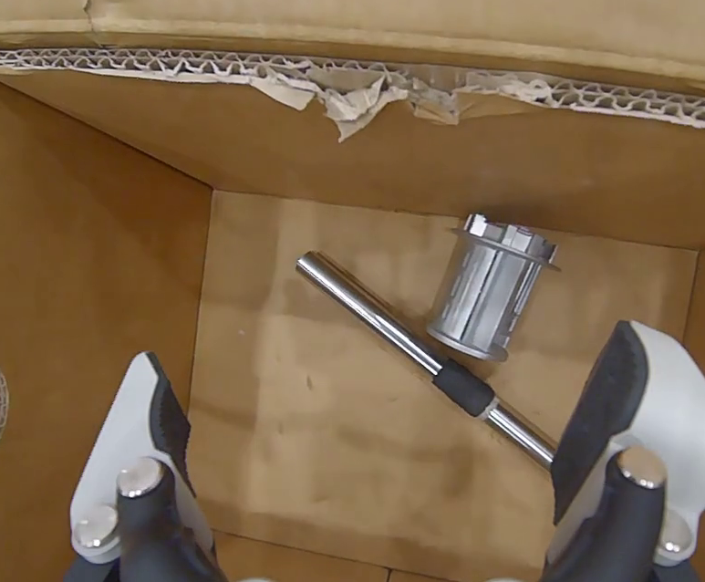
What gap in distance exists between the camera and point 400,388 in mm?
260

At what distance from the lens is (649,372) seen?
0.083m

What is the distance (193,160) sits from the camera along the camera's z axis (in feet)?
0.713

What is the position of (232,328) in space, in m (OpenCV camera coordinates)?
(-0.077, 0.027, 0.282)

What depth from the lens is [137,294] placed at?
0.224m

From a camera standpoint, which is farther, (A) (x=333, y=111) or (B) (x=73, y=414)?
(B) (x=73, y=414)

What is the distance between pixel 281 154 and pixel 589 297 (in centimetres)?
18.1

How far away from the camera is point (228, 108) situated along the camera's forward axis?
14.4 cm

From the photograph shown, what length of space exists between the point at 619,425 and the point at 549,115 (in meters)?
0.078

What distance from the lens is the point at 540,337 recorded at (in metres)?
0.244

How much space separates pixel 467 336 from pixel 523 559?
144 millimetres

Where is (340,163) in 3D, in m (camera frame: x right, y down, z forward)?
(-0.007, -0.050, 0.186)

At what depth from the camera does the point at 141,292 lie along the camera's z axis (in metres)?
0.228

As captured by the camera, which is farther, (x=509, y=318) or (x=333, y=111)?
(x=509, y=318)

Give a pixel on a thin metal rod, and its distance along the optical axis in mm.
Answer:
(414, 349), 248 mm

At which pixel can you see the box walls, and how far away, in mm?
(57,298), 179 mm

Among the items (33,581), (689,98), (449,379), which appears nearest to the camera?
(689,98)

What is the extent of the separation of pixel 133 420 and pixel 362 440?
0.186m

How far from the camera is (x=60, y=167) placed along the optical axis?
17.3 centimetres
